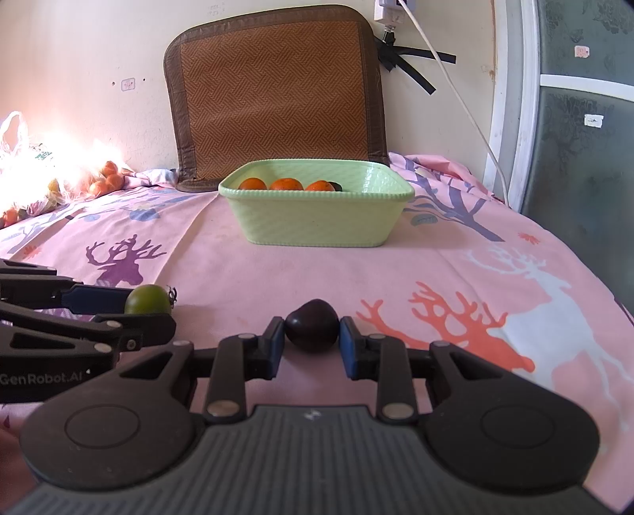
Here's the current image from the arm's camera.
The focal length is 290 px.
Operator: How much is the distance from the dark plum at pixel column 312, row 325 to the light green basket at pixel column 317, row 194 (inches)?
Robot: About 4.7 inches.
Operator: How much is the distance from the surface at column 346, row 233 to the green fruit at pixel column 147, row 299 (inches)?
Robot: About 6.5 inches.
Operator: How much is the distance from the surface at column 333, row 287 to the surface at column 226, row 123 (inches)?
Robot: About 16.3 inches.
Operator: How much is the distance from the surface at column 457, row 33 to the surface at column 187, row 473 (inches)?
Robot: About 27.1 inches.
